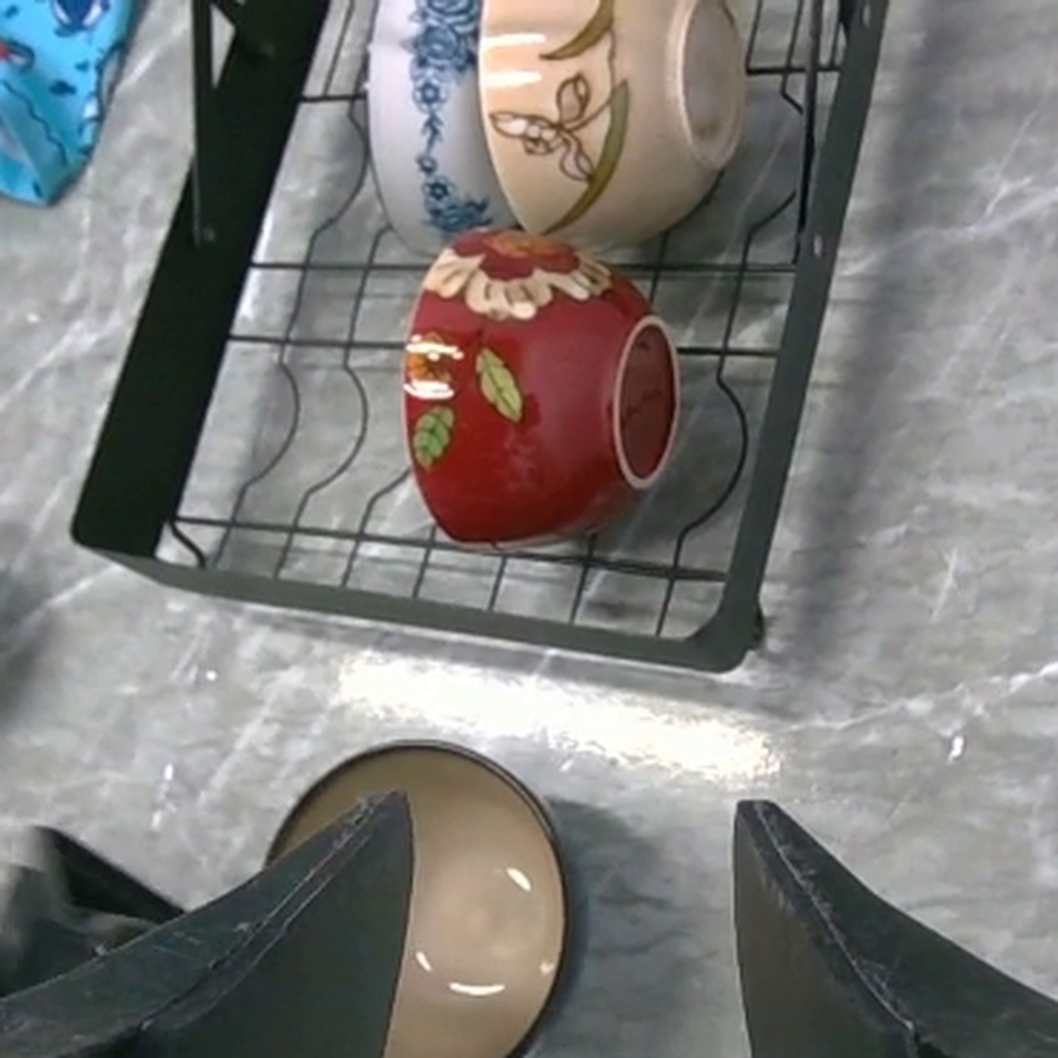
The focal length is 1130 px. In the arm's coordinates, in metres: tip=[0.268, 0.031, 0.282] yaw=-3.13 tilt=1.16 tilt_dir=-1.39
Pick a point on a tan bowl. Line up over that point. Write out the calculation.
Tan bowl: at (615, 98)
Spot straight below the gripper: (874, 920)
Offset right in the picture ≈ -0.057 m
Offset up in the picture ≈ 0.271 m
Picture right, in the arm's axes = (cos(yaw), sin(yaw)) = (cos(-3.13), sin(-3.13)) = (-1.000, -0.012)
Picture up, in the arm's axes = (-sin(yaw), cos(yaw)) = (0.012, -1.000)
Move = offset right × picture right + offset up × picture up = -0.057 × (-1.000, -0.012) + 0.271 × (0.012, -1.000) = (0.060, -0.270) m
New position = tip + move = (0.268, 0.031) + (0.060, -0.270) = (0.328, -0.239) m
Length of the move = √(0.060² + (-0.270)²) = 0.277 m
Already lined up (within 0.02 m)? 0.277 ≥ 0.02, so no
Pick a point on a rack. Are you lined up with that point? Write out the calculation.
Rack: at (250, 480)
Spot straight below the gripper: (874, 920)
Offset right in the picture ≈ -0.280 m
Offset up in the picture ≈ 0.207 m
Picture right, in the arm's axes = (cos(yaw), sin(yaw)) = (cos(-3.13), sin(-3.13)) = (-1.000, -0.012)
Picture up, in the arm's axes = (-sin(yaw), cos(yaw)) = (0.012, -1.000)
Move = offset right × picture right + offset up × picture up = -0.280 × (-1.000, -0.012) + 0.207 × (0.012, -1.000) = (0.282, -0.204) m
New position = tip + move = (0.268, 0.031) + (0.282, -0.204) = (0.550, -0.173) m
Length of the move = √(0.282² + (-0.204)²) = 0.348 m
Lined up (within 0.02 m)? 0.348 ≥ 0.02, so no
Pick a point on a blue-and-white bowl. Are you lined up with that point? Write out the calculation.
Blue-and-white bowl: at (434, 173)
Spot straight below the gripper: (874, 920)
Offset right in the picture ≈ -0.134 m
Offset up in the picture ≈ 0.273 m
Picture right, in the arm's axes = (cos(yaw), sin(yaw)) = (cos(-3.13), sin(-3.13)) = (-1.000, -0.012)
Picture up, in the arm's axes = (-sin(yaw), cos(yaw)) = (0.012, -1.000)
Move = offset right × picture right + offset up × picture up = -0.134 × (-1.000, -0.012) + 0.273 × (0.012, -1.000) = (0.137, -0.271) m
New position = tip + move = (0.268, 0.031) + (0.137, -0.271) = (0.405, -0.240) m
Length of the move = √(0.137² + (-0.271)²) = 0.304 m
Lined up (within 0.02 m)? 0.304 ≥ 0.02, so no
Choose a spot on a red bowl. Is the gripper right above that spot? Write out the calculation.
Red bowl: at (543, 371)
Spot straight below the gripper: (874, 920)
Offset right in the picture ≈ -0.078 m
Offset up in the picture ≈ 0.167 m
Picture right, in the arm's axes = (cos(yaw), sin(yaw)) = (cos(-3.13), sin(-3.13)) = (-1.000, -0.012)
Picture up, in the arm's axes = (-sin(yaw), cos(yaw)) = (0.012, -1.000)
Move = offset right × picture right + offset up × picture up = -0.078 × (-1.000, -0.012) + 0.167 × (0.012, -1.000) = (0.080, -0.166) m
New position = tip + move = (0.268, 0.031) + (0.080, -0.166) = (0.348, -0.135) m
Length of the move = √(0.080² + (-0.166)²) = 0.184 m
Lined up (within 0.02 m)? 0.184 ≥ 0.02, so no
